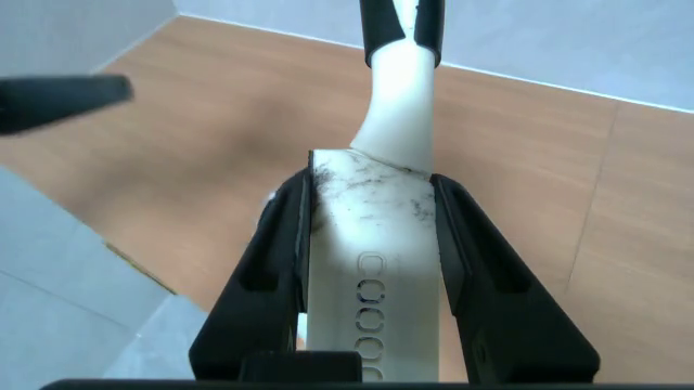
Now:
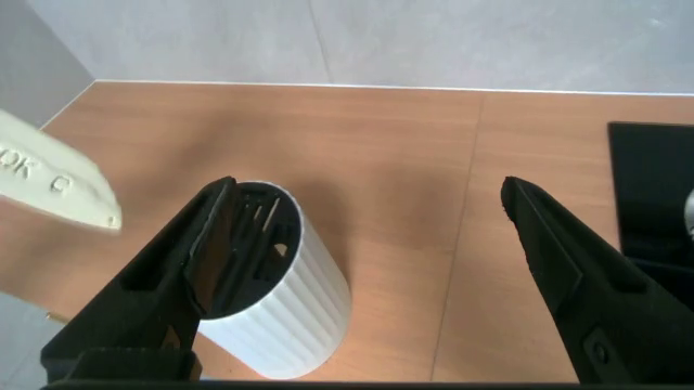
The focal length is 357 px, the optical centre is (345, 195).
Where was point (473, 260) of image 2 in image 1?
[589, 296]
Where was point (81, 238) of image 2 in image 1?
[149, 174]
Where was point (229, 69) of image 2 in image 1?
[322, 25]
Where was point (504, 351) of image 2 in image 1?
out of view
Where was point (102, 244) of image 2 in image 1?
[169, 184]
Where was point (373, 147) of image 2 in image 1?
[477, 141]
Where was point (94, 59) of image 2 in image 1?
out of view
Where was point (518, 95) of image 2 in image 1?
[663, 113]
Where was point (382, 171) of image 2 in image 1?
[485, 170]
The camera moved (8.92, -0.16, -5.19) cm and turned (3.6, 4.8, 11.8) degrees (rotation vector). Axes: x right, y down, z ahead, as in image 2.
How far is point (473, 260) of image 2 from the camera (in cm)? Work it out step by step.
In image 1: (589, 296)
Lens distortion: small
Corrected for the turn = (589, 296) rotated by (-3.6, -4.8, -11.8) degrees = (568, 267)
Parallax in x = 568 - 473 = 95 px
Pixels from centre = 568 - 345 = 223 px
Depth = (focal length * move right - pixels from centre * move ahead) / parallax = (357 * 8.92 - 223 * (-5.19)) / 95 = (3184.44 - (-1157.37)) / 95 = 4341.81 / 95 = 45.7 cm
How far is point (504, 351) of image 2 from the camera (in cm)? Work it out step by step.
In image 1: out of view, so can't triangulate
Depth: about 38.0 cm
